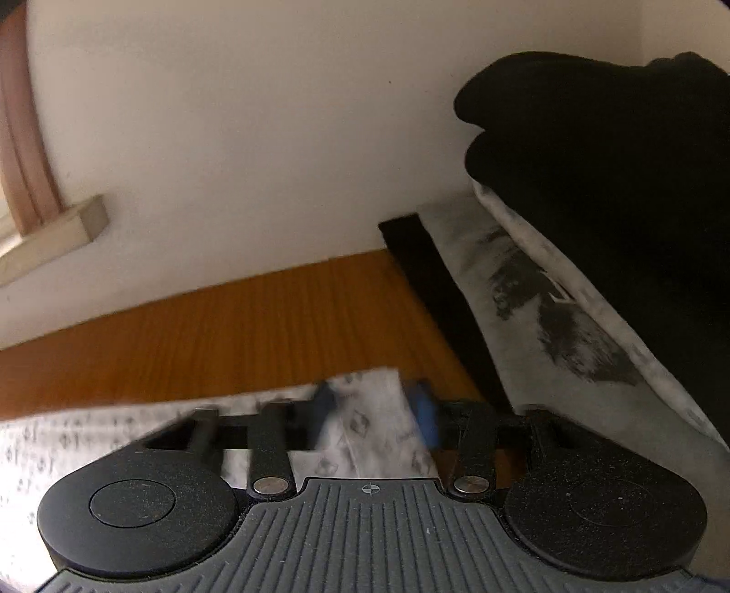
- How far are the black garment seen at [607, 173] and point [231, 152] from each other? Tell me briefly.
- The distance is about 23.8 centimetres.
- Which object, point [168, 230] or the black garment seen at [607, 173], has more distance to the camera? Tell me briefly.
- The farther one is point [168, 230].
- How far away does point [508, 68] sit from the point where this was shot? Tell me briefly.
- That's 16.9 centimetres.
